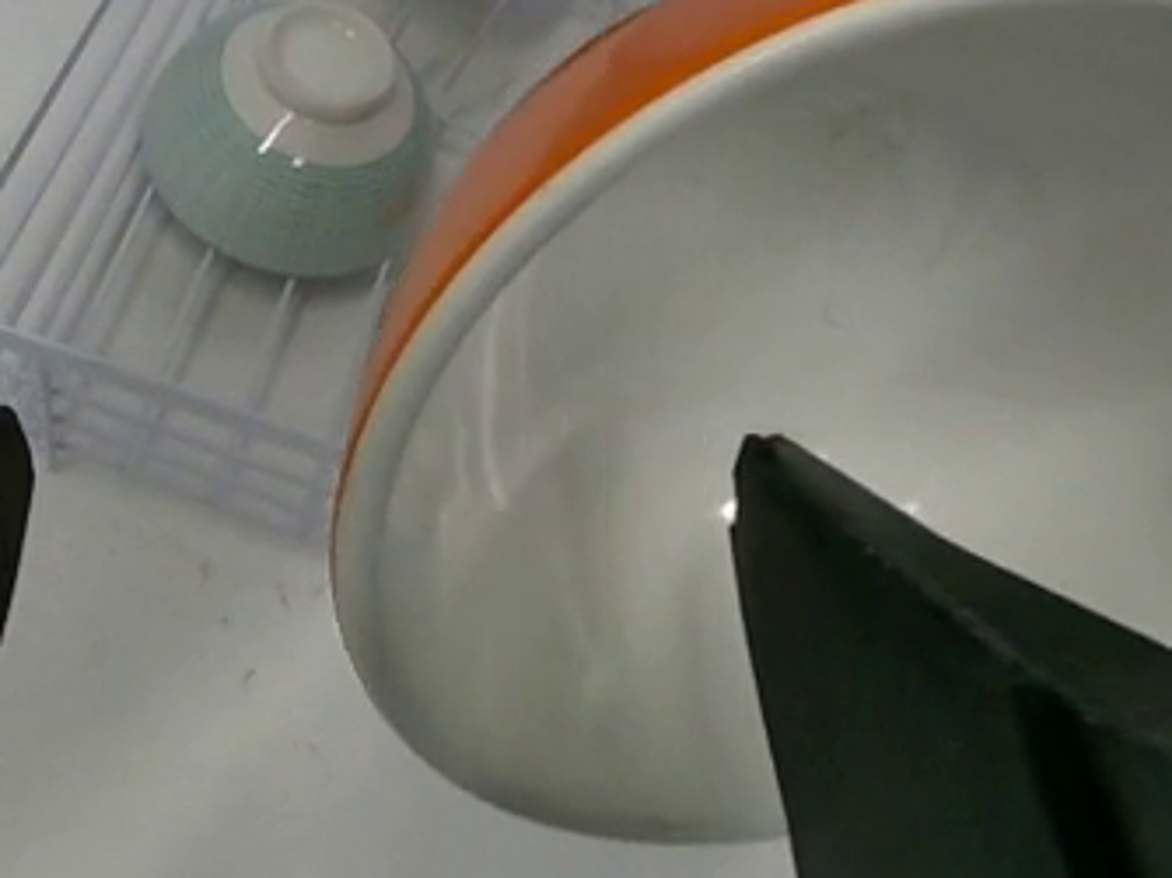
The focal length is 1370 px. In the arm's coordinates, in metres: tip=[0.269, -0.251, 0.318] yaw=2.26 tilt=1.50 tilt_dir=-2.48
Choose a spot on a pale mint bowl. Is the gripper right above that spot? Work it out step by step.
Pale mint bowl: pixel (285, 120)
Going straight down, the gripper lands at: (377, 458)
Offset right in the image ≈ 0.016 m (measured parallel to the ground, though from here the point appears left of the landing spot)
Offset up in the image ≈ 0.245 m
Image right, in the arm's axes = (cos(yaw), sin(yaw)) = (cos(2.26), sin(2.26)) = (-0.636, 0.772)
Image up, in the arm's axes = (-sin(yaw), cos(yaw)) = (-0.772, -0.636)
Move = offset right × image right + offset up × image up = 0.016 × (-0.636, 0.772) + 0.245 × (-0.772, -0.636) = (-0.199, -0.143) m
Target = tip + move = (0.269, -0.251) + (-0.199, -0.143) = (0.070, -0.394) m
Length of the move = √((-0.199)² + (-0.143)²) = 0.245 m
Lined up (within 0.02 m)? 0.245 ≥ 0.02, so no
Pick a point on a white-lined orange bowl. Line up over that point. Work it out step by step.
White-lined orange bowl: pixel (1033, 225)
Going straight down, the gripper lands at: (377, 458)
Offset right in the image ≈ 0.061 m
Offset up in the image ≈ 0.019 m
Image right, in the arm's axes = (cos(yaw), sin(yaw)) = (cos(2.26), sin(2.26)) = (-0.636, 0.772)
Image up, in the arm's axes = (-sin(yaw), cos(yaw)) = (-0.772, -0.636)
Move = offset right × image right + offset up × image up = 0.061 × (-0.636, 0.772) + 0.019 × (-0.772, -0.636) = (-0.053, 0.035) m
Target = tip + move = (0.269, -0.251) + (-0.053, 0.035) = (0.216, -0.216) m
Length of the move = √((-0.053)² + 0.035²) = 0.064 m
Already lined up (within 0.02 m)? 0.064 ≥ 0.02, so no
